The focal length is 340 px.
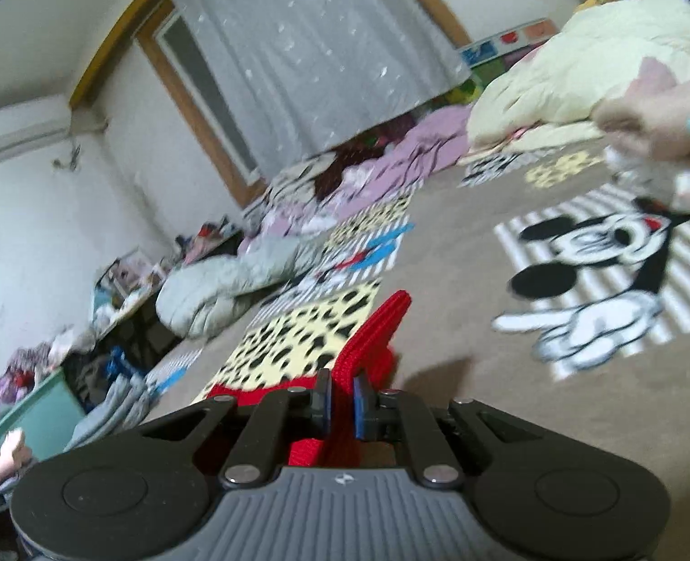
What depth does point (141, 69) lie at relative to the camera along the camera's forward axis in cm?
161.5

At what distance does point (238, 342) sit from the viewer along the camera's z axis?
61.2cm

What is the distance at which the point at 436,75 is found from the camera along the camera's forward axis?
4.011 ft

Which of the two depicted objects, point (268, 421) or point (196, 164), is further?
point (196, 164)

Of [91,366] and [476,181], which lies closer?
[476,181]

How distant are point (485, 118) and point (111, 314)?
5.459 feet

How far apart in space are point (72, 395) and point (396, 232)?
4.363 ft

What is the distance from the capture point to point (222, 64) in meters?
1.45

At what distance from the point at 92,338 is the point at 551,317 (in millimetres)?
1732

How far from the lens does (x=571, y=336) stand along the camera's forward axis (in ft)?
0.61

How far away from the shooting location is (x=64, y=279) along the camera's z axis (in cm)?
142.8

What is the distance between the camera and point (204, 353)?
687 millimetres

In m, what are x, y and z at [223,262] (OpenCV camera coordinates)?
(-0.346, -0.053, 0.916)

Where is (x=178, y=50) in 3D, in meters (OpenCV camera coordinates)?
(-1.027, -1.447, 1.547)

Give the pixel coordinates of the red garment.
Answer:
[372, 334]

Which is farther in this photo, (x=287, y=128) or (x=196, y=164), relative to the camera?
(x=196, y=164)

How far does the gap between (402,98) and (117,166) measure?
2044mm

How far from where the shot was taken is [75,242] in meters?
1.55
